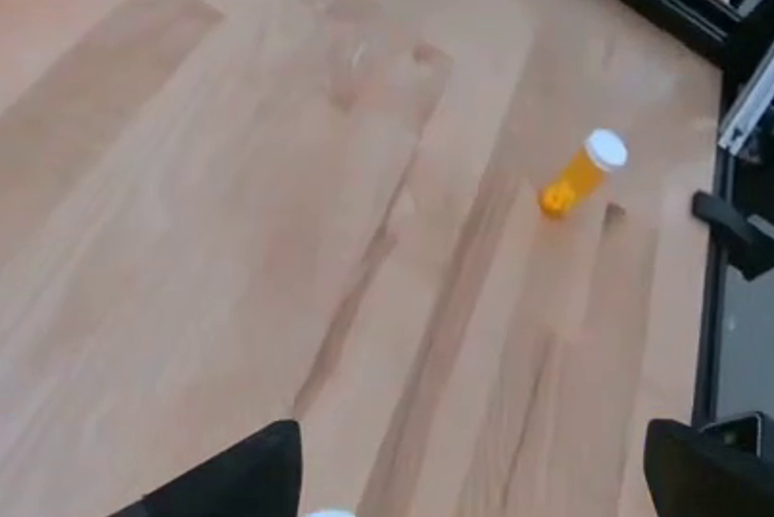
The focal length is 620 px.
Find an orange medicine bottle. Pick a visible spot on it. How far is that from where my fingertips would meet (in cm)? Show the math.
Where the fingertips would meet: at (478, 451), depth ≈ 11.0 cm
Orange medicine bottle: at (602, 154), depth ≈ 36.9 cm
Forward = object depth − fingertip depth = 36.9 − 11.0 = 25.9 cm
Right of the fingertips ≈ 9.7 cm
Down from the fingertips ≈ -13.1 cm
Distance = √(forward² + right² + down²) = √(25.9² + 9.7² + (-13.1)²) = 30.6 cm
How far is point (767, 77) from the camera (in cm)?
53.3
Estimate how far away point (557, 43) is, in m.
0.50
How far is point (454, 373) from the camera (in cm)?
33.8
